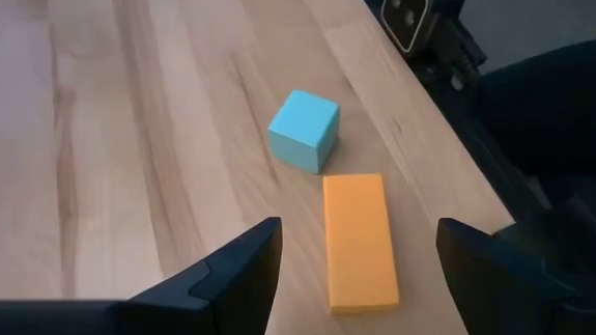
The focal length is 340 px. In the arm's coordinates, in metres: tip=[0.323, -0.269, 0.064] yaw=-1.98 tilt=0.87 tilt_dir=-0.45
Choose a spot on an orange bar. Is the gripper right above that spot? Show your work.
Orange bar: at (363, 289)
Spot straight below the gripper: (348, 268)
Offset right in the image ~ 0.006 m
Offset up in the image ~ -0.008 m
Image right, in the arm's axes = (cos(yaw), sin(yaw)) = (cos(-1.98), sin(-1.98)) = (-0.398, -0.917)
Image up, in the arm's axes = (-sin(yaw), cos(yaw)) = (0.917, -0.398)
Move = offset right * image right + offset up * image up = 0.006 * (-0.398, -0.917) + (-0.008) * (0.917, -0.398) = (-0.010, -0.002) m
Target = tip + move = (0.323, -0.269) + (-0.010, -0.002) = (0.313, -0.271) m
Length of the move = sqrt((-0.010)**2 + (-0.002)**2) = 0.010 m
Lined up (within 0.02 m)? 0.010 < 0.02, so yes
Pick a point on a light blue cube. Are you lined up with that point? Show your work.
Light blue cube: at (303, 129)
Spot straight below the gripper: (348, 268)
Offset right in the image ~ -0.021 m
Offset up in the image ~ 0.071 m
Image right, in the arm's axes = (cos(yaw), sin(yaw)) = (cos(-1.98), sin(-1.98)) = (-0.398, -0.917)
Image up, in the arm's axes = (-sin(yaw), cos(yaw)) = (0.917, -0.398)
Move = offset right * image right + offset up * image up = -0.021 * (-0.398, -0.917) + 0.071 * (0.917, -0.398) = (0.073, -0.009) m
Target = tip + move = (0.323, -0.269) + (0.073, -0.009) = (0.396, -0.278) m
Length of the move = sqrt(0.073**2 + (-0.009)**2) = 0.074 m
Lined up (within 0.02 m)? 0.074 >= 0.02, so no
